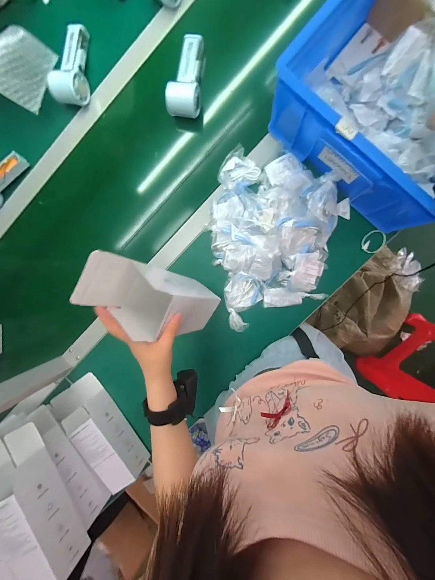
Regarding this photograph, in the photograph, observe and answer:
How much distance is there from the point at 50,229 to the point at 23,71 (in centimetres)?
31.8

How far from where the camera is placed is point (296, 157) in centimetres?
50.2

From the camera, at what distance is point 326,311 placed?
3.490 ft

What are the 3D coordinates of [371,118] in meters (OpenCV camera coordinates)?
(0.282, -0.315, 0.447)

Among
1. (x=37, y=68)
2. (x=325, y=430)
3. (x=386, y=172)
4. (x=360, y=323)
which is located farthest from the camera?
(x=360, y=323)

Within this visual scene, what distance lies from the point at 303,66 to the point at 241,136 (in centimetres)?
54.4

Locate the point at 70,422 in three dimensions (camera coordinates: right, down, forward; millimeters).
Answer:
(-329, 296, 546)

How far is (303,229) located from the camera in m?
0.47

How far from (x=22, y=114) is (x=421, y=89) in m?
0.82

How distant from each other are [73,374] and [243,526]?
0.57m

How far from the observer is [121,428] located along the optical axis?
0.56 m

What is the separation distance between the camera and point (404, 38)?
42.2cm

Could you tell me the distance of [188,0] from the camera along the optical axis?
0.52 m

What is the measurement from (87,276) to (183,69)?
496mm

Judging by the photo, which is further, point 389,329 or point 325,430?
point 389,329

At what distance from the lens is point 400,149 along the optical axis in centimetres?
43.5

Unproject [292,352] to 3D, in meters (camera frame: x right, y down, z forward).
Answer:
(0.137, 0.115, 0.449)

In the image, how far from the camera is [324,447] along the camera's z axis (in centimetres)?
18.8

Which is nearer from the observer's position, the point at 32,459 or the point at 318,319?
the point at 32,459

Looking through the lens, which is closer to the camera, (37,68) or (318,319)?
(37,68)

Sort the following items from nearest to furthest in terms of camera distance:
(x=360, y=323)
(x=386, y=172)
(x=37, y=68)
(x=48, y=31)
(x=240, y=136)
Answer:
(x=386, y=172)
(x=37, y=68)
(x=48, y=31)
(x=240, y=136)
(x=360, y=323)

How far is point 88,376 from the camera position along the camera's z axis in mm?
583

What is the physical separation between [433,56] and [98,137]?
2.198 ft
